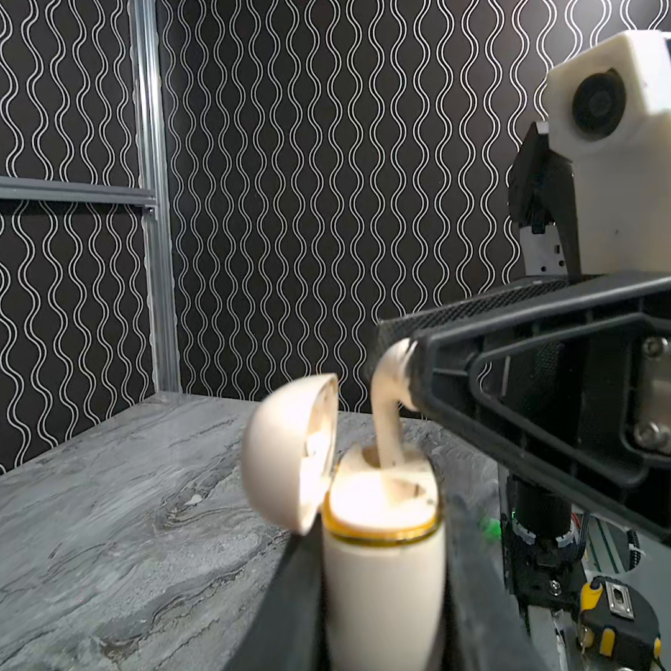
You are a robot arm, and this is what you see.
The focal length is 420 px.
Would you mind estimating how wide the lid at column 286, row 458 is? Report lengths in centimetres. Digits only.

1.8

